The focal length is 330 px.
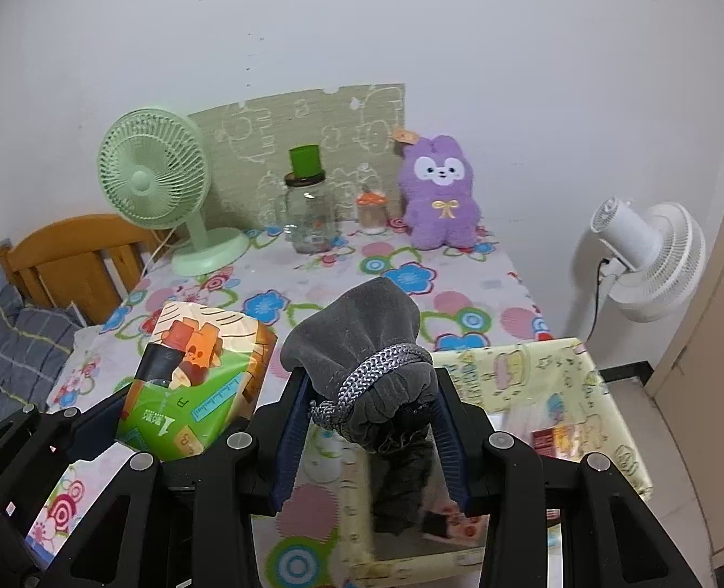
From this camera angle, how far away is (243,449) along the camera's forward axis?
0.07 meters

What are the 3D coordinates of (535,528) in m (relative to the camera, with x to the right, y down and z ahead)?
(0.033, 0.045, 0.046)

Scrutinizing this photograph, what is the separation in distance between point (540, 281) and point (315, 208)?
0.60 meters

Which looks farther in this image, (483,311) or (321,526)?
(483,311)

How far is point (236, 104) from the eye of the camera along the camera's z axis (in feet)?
1.83

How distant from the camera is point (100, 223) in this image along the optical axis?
0.66 m

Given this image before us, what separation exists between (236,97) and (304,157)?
238 millimetres

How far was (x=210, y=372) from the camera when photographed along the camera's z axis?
11.9 centimetres

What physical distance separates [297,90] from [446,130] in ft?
0.99

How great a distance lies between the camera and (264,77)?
1.733 ft

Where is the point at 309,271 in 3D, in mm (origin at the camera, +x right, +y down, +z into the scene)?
(-87, -37, 547)

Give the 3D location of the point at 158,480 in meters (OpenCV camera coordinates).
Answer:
(-0.049, 0.045, 0.060)

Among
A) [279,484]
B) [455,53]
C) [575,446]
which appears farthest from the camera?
[455,53]

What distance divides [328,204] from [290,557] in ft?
1.69

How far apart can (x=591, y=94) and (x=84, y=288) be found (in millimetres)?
1454

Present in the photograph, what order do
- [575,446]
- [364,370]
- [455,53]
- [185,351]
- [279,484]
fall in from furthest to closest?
[455,53] → [575,446] → [185,351] → [364,370] → [279,484]

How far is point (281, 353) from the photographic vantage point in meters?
0.12

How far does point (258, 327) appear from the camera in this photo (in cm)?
13.0

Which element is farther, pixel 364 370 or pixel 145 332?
pixel 145 332

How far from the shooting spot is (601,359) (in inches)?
39.46

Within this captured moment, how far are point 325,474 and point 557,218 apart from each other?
2.372 ft

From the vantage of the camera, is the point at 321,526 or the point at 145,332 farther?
the point at 145,332

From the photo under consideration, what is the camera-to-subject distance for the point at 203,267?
575 millimetres
